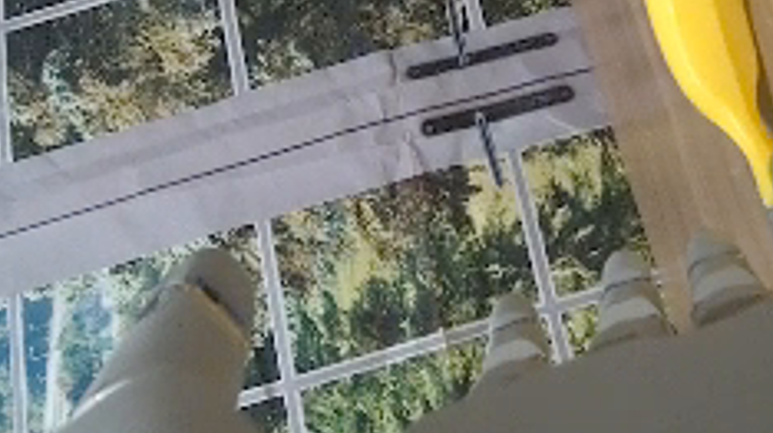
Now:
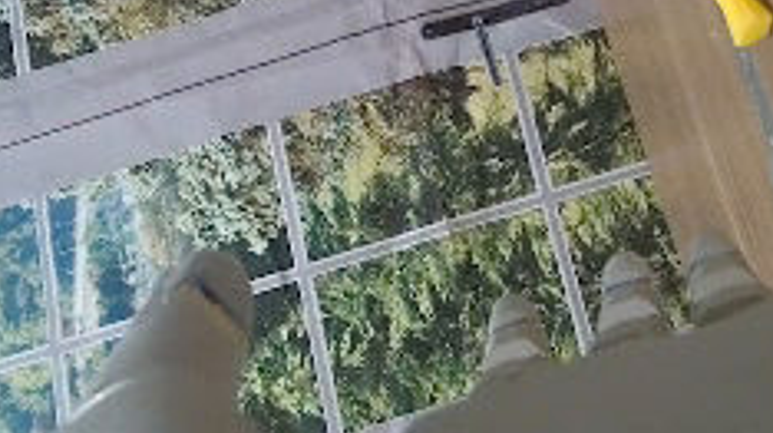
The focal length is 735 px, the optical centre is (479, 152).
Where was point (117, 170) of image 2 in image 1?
[97, 269]
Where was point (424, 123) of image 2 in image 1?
[422, 226]
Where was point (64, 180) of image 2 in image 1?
[41, 278]
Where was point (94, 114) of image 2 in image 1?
[74, 209]
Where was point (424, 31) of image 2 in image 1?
[423, 127]
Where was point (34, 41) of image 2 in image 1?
[18, 130]
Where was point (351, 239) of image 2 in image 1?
[342, 350]
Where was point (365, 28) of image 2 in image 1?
[361, 123]
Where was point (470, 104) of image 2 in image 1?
[471, 205]
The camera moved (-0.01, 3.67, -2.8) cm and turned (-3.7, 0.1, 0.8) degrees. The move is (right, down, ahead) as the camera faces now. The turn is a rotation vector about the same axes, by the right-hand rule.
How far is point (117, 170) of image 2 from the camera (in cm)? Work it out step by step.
Match in image 1: (97, 269)
Lens distortion: small, but non-square pixels can throw off triangulation
Estimated depth ≈ 59.4 cm
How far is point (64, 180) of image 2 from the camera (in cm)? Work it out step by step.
Match in image 1: (41, 278)
Lens distortion: small, but non-square pixels can throw off triangulation
Estimated depth ≈ 59.5 cm
